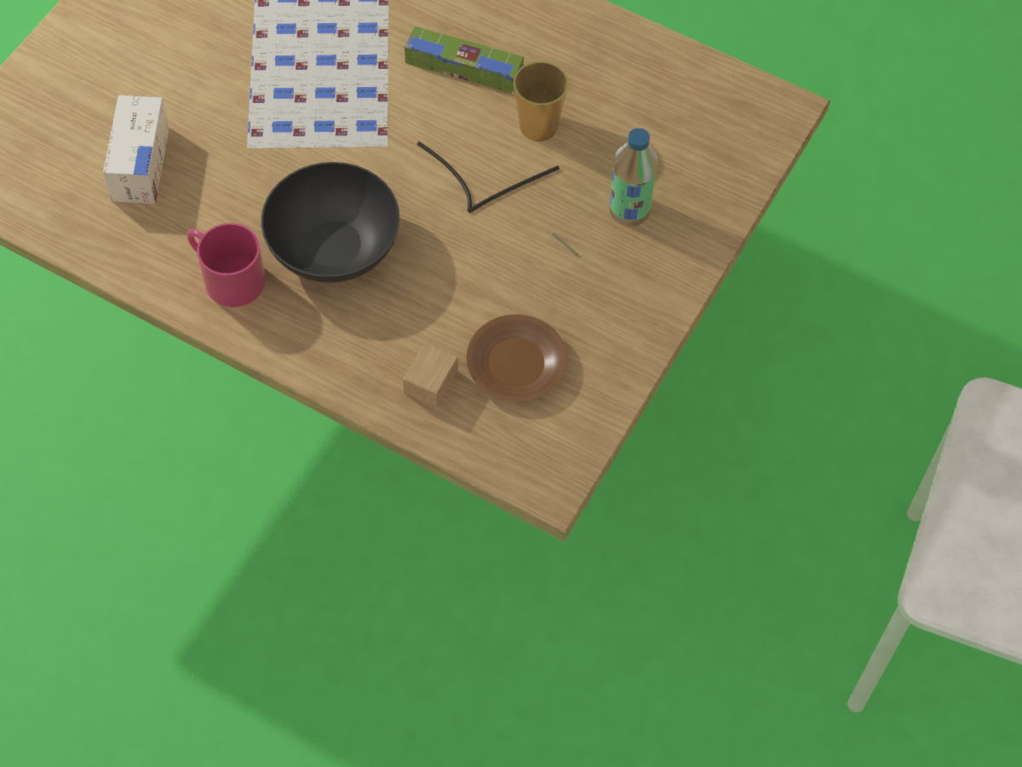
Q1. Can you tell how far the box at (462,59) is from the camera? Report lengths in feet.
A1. 9.1 feet

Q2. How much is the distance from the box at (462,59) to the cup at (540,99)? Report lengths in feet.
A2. 0.4 feet

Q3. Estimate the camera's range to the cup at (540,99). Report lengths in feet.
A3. 9.1 feet

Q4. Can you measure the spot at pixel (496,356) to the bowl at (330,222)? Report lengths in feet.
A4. 1.1 feet

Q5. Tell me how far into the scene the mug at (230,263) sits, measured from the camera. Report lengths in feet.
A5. 8.7 feet

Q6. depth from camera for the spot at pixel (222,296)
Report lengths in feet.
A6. 8.5 feet

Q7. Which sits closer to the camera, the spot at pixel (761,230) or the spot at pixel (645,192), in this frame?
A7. the spot at pixel (645,192)

